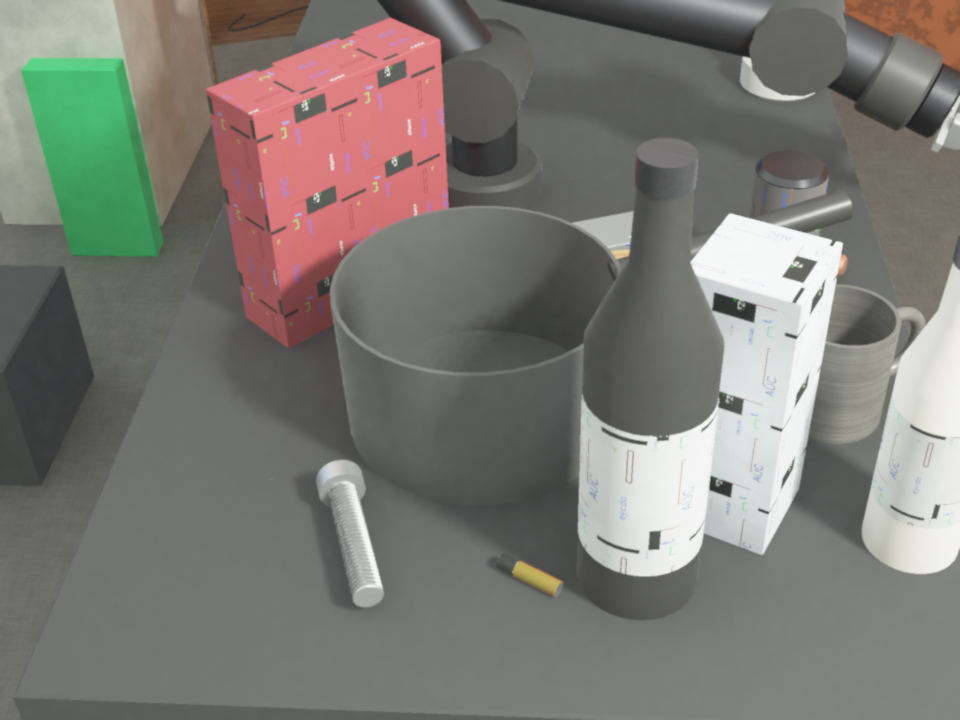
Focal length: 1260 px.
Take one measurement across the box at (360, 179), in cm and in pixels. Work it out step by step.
Actual span: about 18.1 cm
Endpoints: (226, 203), (445, 164)
Span in the image = sqrt((445 - 226)^2 + (203 - 164)^2) = 222 px
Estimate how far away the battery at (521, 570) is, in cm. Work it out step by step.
Actual span: about 4.6 cm
Endpoints: (498, 559), (560, 590)
Span in the image = sqrt((560 - 498)^2 + (590 - 559)^2) = 69 px
Distance = focal length * actual span / span in the image = 1260 * 4.6 / 69 = 84.0 cm
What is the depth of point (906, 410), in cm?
73.2
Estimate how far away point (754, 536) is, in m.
0.80
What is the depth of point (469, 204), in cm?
112.1
